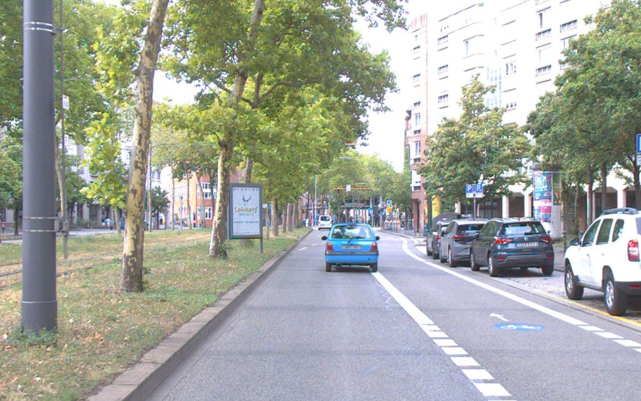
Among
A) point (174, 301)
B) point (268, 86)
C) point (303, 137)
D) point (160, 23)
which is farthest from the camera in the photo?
point (303, 137)

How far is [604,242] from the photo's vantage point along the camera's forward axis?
1399cm

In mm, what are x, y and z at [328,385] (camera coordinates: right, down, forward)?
(73, 1624, 7388)

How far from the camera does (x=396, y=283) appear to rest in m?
19.7

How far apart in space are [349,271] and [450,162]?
84.5ft

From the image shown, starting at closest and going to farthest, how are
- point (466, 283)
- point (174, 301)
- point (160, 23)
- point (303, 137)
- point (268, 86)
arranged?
point (174, 301) → point (160, 23) → point (466, 283) → point (268, 86) → point (303, 137)

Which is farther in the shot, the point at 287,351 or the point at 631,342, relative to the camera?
the point at 631,342

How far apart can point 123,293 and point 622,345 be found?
7.78 metres

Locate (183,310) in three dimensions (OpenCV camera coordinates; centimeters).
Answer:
(-196, 149, 1159)

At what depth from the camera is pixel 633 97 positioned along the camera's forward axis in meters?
19.8

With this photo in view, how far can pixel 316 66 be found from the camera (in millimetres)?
38003

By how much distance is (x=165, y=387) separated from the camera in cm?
732

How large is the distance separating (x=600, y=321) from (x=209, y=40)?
1595 cm

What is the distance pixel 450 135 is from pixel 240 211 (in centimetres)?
2109

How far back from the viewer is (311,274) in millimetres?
22717

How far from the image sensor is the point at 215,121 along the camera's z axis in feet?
74.3

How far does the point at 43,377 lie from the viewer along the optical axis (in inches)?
262

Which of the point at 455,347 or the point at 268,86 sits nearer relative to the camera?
the point at 455,347

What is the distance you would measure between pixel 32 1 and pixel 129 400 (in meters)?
4.79

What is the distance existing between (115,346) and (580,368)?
4.81 metres

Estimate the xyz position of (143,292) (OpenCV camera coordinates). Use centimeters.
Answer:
(-298, 147, 1366)

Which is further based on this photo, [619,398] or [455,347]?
[455,347]

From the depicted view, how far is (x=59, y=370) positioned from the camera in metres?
6.80
